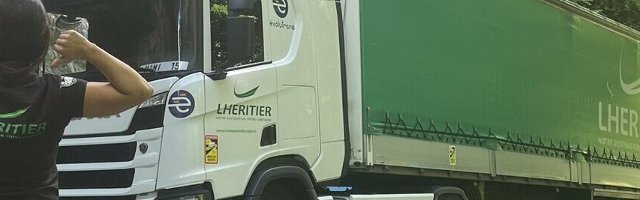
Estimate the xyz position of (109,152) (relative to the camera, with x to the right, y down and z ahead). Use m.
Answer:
(-1.64, 0.41, 7.66)

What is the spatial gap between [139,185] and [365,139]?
2456 millimetres

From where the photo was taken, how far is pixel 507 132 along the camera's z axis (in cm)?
1188

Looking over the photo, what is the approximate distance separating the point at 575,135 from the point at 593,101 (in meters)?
0.99

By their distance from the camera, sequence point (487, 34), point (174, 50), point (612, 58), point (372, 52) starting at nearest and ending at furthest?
point (174, 50) → point (372, 52) → point (487, 34) → point (612, 58)

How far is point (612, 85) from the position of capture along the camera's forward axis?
596 inches

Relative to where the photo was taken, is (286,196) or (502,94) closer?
(286,196)

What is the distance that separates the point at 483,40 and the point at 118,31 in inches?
193

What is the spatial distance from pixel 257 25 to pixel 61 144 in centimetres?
187

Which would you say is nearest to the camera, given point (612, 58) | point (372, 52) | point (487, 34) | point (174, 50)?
point (174, 50)

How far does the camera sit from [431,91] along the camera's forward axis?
1028 cm

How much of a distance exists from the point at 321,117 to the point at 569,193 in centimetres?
621

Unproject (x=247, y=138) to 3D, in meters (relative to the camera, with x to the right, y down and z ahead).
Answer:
(-0.58, 0.31, 7.99)

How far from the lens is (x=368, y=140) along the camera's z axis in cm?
919

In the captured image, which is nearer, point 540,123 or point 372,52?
point 372,52

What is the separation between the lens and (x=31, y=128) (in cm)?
236

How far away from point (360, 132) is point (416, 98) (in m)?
1.08

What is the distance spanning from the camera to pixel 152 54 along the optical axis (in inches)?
308

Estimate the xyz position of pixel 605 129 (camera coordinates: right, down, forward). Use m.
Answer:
(4.02, 0.44, 14.65)

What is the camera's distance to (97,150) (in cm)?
771

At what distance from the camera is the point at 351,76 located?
9217mm

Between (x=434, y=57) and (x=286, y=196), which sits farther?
(x=434, y=57)

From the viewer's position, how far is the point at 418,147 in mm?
9987
